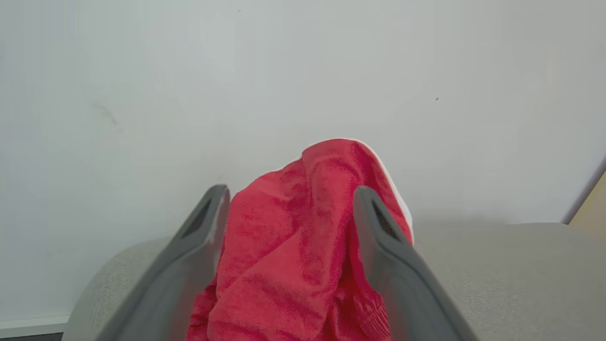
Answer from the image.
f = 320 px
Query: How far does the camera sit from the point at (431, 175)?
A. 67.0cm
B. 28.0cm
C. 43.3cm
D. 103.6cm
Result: A
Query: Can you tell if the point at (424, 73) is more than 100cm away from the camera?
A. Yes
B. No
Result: B
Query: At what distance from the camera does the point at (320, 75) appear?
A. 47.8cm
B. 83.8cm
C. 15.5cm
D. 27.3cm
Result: A
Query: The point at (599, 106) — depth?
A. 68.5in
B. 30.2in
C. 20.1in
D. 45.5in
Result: B
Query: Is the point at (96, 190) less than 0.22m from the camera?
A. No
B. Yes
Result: A
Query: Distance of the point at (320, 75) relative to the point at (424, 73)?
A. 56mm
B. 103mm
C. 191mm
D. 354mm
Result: C
